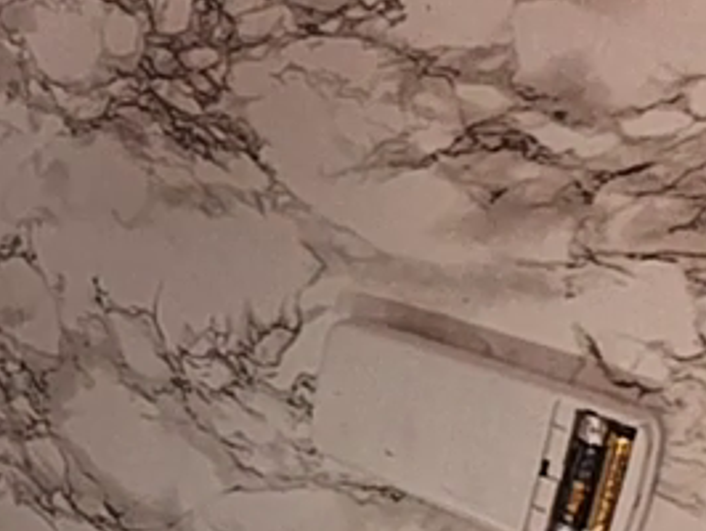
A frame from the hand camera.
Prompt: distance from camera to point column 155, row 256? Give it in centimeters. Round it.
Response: 44 cm

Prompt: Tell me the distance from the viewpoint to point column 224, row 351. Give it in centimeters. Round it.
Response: 41 cm

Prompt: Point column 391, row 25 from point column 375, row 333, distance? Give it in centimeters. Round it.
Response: 12 cm

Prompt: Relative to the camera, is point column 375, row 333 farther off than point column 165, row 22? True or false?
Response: False

